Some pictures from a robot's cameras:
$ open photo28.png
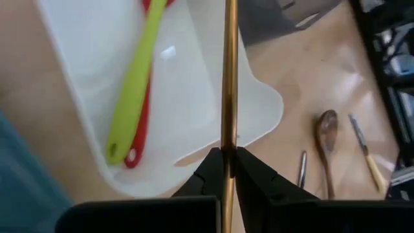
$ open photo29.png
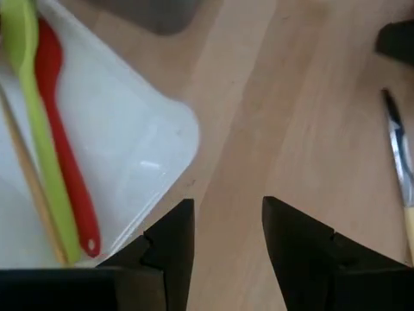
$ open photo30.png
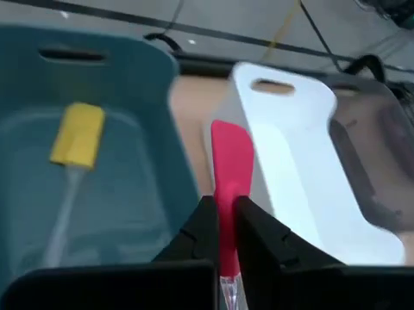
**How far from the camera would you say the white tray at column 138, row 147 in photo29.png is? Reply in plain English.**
It's roughly 0.235 m from the lens.

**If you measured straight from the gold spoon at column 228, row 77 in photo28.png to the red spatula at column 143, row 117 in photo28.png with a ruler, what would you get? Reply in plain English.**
It comes to 0.101 m.

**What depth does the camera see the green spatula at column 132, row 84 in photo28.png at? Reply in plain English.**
That's 0.160 m.

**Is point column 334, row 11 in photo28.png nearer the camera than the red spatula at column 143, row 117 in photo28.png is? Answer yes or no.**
no

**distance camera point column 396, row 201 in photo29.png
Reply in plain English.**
Depth: 0.253 m.

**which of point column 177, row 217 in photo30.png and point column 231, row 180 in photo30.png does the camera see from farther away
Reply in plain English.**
Point column 177, row 217 in photo30.png is deeper.

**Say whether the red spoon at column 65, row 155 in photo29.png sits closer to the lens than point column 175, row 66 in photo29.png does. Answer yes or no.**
yes

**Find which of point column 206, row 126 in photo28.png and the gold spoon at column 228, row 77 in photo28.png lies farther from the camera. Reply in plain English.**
My answer is point column 206, row 126 in photo28.png.

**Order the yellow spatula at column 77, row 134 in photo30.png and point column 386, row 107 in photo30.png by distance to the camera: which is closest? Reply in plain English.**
The yellow spatula at column 77, row 134 in photo30.png is the nearer one.

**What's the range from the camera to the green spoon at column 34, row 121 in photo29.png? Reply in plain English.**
Its depth is about 0.190 m.

